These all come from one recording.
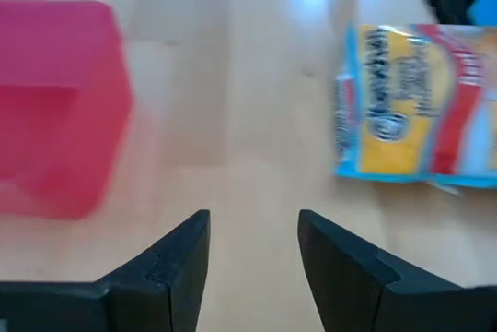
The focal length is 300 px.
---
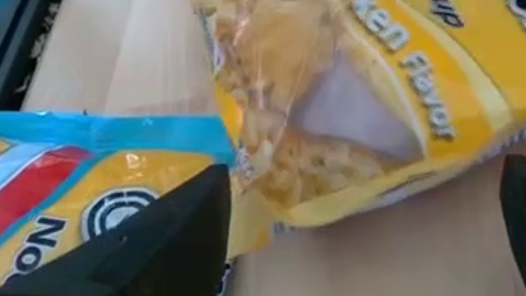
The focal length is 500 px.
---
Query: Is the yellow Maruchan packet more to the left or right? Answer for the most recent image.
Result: right
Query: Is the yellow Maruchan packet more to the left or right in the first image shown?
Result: right
